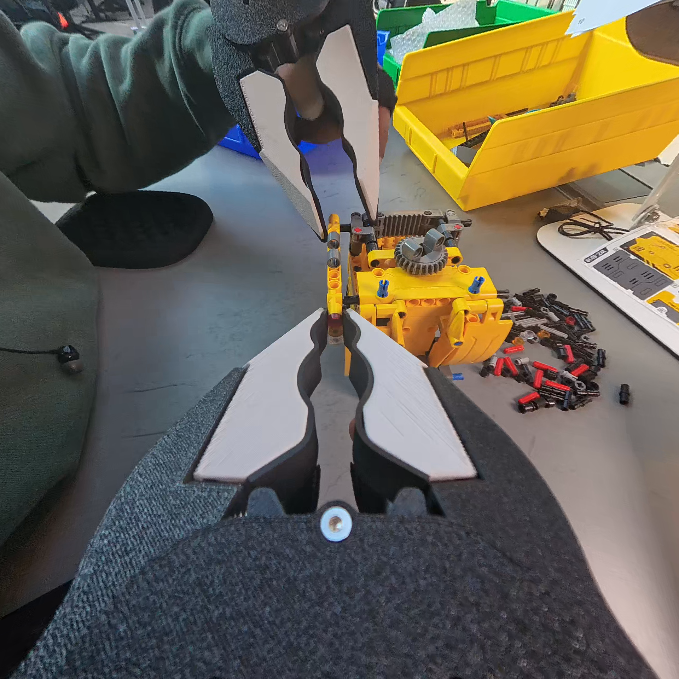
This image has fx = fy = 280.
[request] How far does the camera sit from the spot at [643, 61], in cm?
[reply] 34.8
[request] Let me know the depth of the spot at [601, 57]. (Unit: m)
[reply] 0.390
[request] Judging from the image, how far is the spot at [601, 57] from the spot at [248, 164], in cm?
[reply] 51.4
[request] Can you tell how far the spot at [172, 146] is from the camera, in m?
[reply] 0.294
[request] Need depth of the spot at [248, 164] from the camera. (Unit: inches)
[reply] 17.3
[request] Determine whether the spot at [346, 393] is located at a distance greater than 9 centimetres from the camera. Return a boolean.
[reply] true
